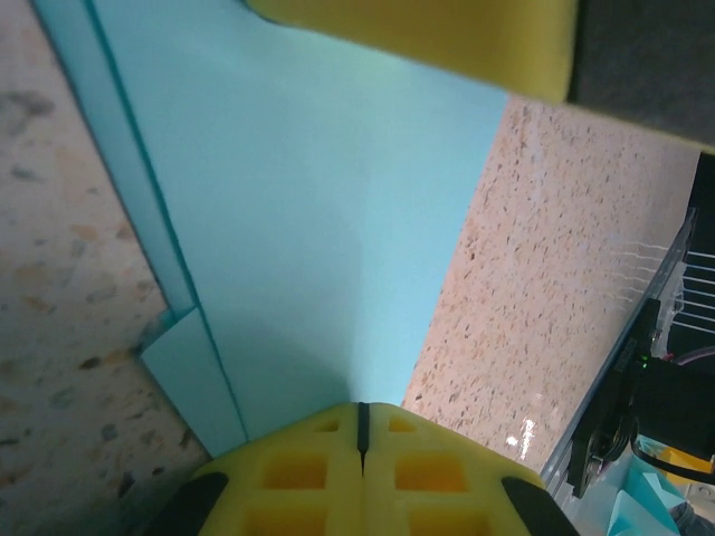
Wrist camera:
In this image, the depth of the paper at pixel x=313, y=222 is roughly 2.9 in.
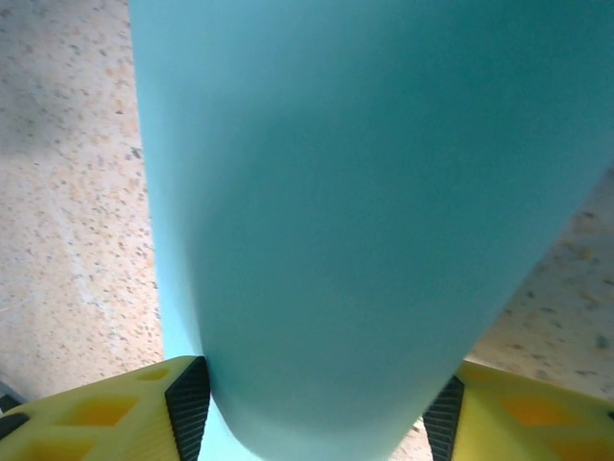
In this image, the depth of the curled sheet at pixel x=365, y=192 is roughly 3.0 in.
